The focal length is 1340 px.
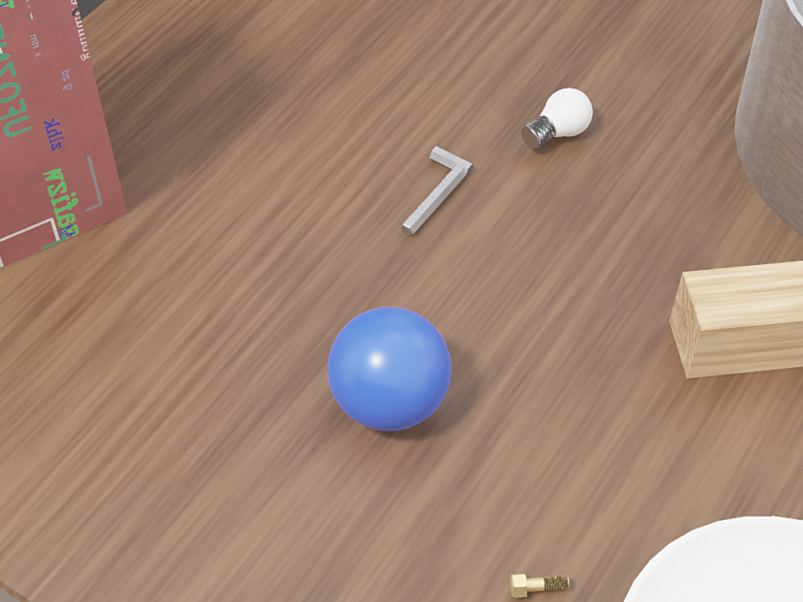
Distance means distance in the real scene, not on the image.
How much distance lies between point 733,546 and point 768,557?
0.053 feet

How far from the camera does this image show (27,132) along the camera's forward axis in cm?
63.2

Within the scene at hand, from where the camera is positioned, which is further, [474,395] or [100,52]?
[100,52]

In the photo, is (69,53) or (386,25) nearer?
(69,53)

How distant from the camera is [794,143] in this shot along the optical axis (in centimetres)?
67.0

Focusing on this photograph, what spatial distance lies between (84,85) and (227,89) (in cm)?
14.6

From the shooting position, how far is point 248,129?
74.7 cm

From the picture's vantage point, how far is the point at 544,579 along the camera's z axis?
1.882ft

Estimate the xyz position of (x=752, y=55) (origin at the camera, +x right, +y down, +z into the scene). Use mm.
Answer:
(186, -130, 707)

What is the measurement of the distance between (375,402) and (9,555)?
0.174 m

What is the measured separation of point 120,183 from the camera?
0.689 m

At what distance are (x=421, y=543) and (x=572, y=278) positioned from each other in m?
0.169

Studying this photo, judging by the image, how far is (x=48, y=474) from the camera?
61.1cm

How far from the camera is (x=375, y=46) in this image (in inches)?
31.09

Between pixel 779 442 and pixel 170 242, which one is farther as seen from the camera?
pixel 170 242

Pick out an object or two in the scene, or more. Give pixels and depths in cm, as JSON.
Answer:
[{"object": "bulb", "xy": [560, 118], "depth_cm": 72.5}, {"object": "bolt", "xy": [535, 584], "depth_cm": 57.1}]

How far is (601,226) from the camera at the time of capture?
70.5cm

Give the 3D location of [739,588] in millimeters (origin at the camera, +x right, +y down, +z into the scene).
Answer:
(144, 122, 569)
